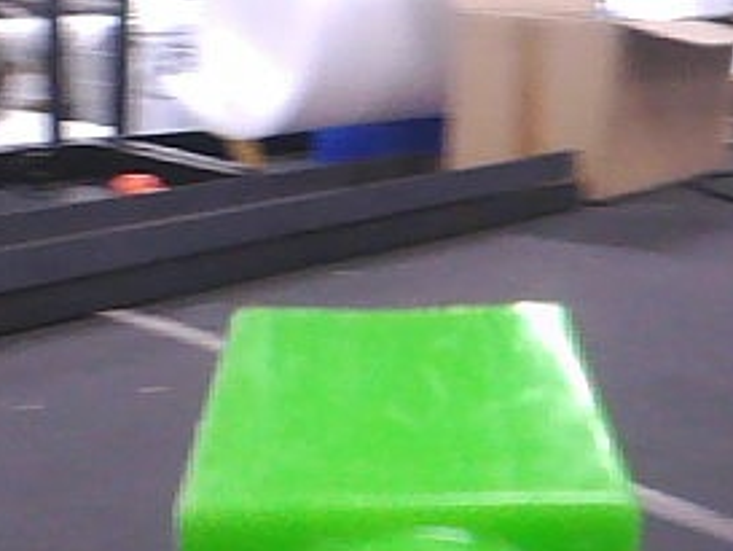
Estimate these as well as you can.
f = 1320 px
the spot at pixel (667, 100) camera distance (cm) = 188.9
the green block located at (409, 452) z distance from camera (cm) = 10.2
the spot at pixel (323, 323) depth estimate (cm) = 12.3
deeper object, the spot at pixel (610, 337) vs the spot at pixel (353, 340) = spot at pixel (610, 337)
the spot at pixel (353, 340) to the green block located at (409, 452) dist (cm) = 2.0
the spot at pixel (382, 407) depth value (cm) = 10.8
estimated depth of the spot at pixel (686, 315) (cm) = 129.1
